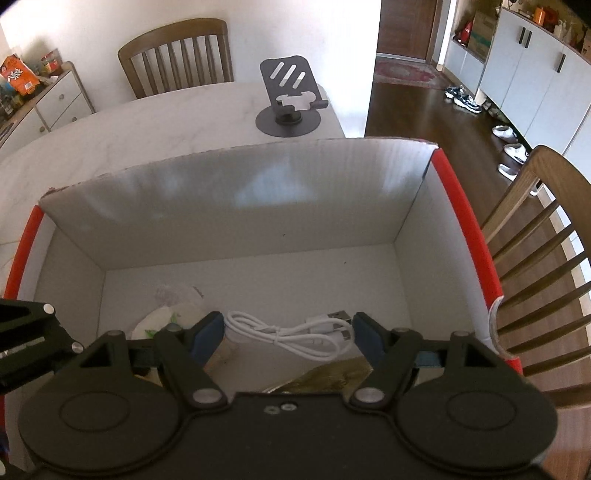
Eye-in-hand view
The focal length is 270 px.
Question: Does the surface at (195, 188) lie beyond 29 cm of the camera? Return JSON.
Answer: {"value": false}

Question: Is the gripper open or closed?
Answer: The gripper is open.

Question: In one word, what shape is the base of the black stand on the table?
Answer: Round

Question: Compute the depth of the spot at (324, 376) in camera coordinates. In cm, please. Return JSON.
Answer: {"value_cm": 14}

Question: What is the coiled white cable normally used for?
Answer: It is normally used for charging a device or transferring data.

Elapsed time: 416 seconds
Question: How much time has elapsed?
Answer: The elapsed time is 416 seconds.

